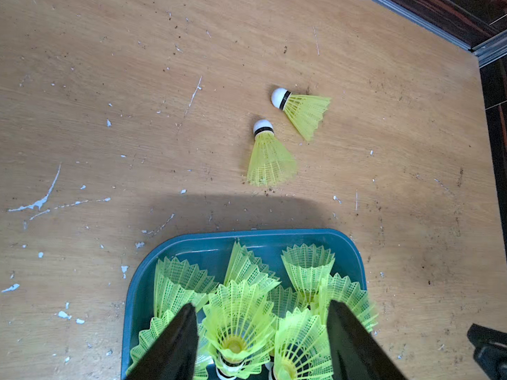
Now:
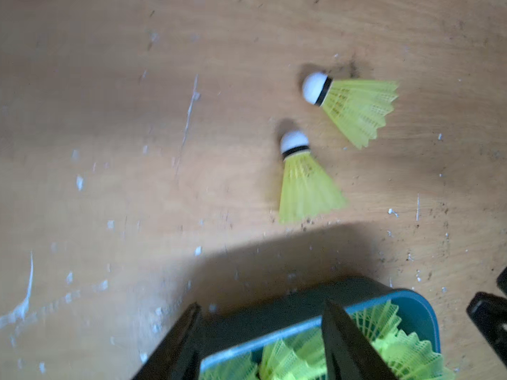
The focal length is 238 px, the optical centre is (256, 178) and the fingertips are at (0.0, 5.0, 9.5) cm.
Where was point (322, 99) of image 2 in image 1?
[283, 104]
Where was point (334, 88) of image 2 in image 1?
[291, 97]
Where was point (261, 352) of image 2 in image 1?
[227, 262]
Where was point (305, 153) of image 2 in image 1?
[270, 132]
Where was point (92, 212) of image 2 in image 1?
[112, 145]
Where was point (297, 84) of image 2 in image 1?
[269, 95]
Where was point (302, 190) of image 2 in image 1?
[265, 157]
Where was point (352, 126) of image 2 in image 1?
[302, 120]
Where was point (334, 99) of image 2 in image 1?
[291, 104]
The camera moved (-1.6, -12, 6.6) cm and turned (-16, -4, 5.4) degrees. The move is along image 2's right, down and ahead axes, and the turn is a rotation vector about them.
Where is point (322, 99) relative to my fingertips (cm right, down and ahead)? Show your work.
In image 1: (283, 104)
Lens distortion: small
Corrected for the turn = (283, 104) rotated by (16, 4, -5.4) degrees = (294, 17)
Parallax in y = 17 - 99 = -82 px
Pixels from centre = 17 - 178 = -161 px
Depth = (focal length * move down - pixels from centre * move ahead) / parallax = (238 * (-12) - (-161) * 6.6) / (-82) = (-2856 - (-1062.6)) / (-82) = -1793.4 / (-82) = 21.9 cm
Right of the camera: about 6.1 cm
Down from the camera: about -6.9 cm
Offset = (right, down, depth) - fingertips = (6.1, -6.9, 21.9) - (0.0, 5.0, 9.5) = (6.1, -11.9, 12.4) cm
Between the fingers? no
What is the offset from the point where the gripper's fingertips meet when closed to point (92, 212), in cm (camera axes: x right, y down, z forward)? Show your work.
In image 1: (112, 145)
Lens distortion: small
Corrected for the turn = (112, 145) rotated by (16, 4, -5.4) degrees = (119, 90)
Parallax in y = 90 - 212 = -122 px
Pixels from centre = 90 - 178 = -88 px
Depth = (focal length * move down - pixels from centre * move ahead) / parallax = (238 * (-12) - (-88) * 6.6) / (-122) = (-2856 - (-580.8)) / (-122) = -2275.2 / (-122) = 18.6 cm
Right of the camera: about -12.8 cm
Down from the camera: about 2.5 cm
Offset = (right, down, depth) - fingertips = (-12.8, 2.5, 18.6) - (0.0, 5.0, 9.5) = (-12.8, -2.5, 9.1) cm
Between the fingers? no
